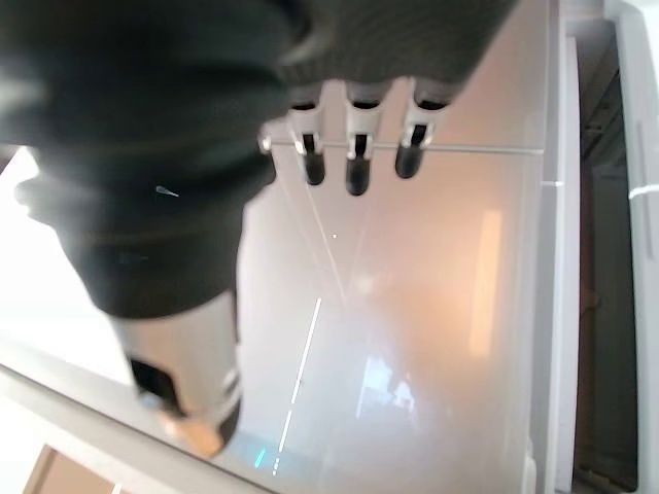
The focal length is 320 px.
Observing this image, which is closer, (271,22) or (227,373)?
(271,22)

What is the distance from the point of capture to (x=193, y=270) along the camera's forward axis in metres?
0.074

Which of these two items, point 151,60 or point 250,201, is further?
point 250,201

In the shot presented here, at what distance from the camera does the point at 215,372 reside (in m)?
0.091

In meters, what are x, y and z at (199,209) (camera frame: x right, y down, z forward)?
(-0.024, -0.011, 0.067)

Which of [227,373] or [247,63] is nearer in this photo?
[247,63]

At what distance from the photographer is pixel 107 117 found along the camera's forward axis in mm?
52

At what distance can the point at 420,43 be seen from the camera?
7.2cm

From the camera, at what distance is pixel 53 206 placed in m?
0.060

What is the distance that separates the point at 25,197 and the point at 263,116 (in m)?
0.047

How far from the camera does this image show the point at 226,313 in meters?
0.085

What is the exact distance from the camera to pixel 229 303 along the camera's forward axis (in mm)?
85

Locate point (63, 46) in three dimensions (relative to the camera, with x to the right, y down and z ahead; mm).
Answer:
(-35, -30, 45)

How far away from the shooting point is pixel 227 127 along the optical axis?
0.203 ft

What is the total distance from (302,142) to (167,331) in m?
0.120

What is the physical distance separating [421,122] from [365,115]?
2.7 centimetres

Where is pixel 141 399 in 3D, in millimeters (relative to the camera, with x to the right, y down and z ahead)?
(-46, 37, 88)

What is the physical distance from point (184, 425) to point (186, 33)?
9.5cm

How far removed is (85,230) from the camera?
0.063 metres

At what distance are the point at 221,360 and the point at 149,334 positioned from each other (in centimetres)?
2.2

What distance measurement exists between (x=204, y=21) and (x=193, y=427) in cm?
9.8
